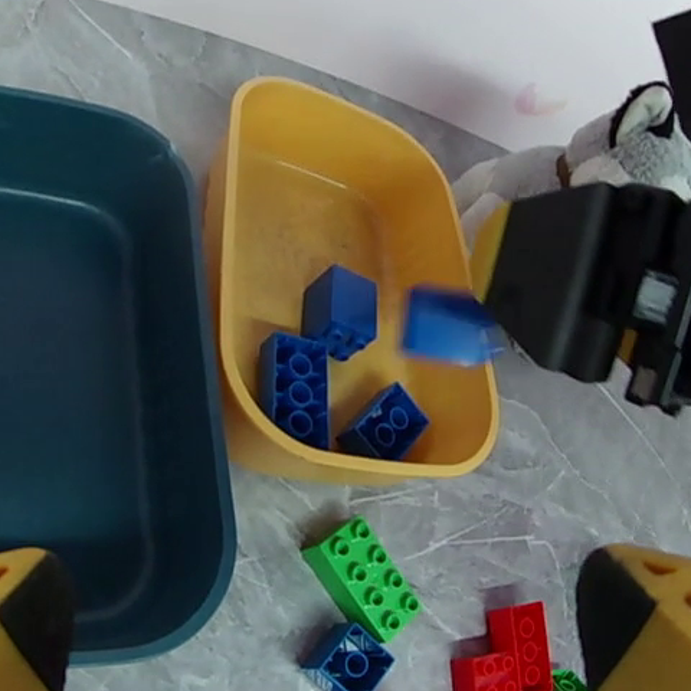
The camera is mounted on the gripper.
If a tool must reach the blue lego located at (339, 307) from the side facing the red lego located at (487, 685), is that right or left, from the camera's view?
right
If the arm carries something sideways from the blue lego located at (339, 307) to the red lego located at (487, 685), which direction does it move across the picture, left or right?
right
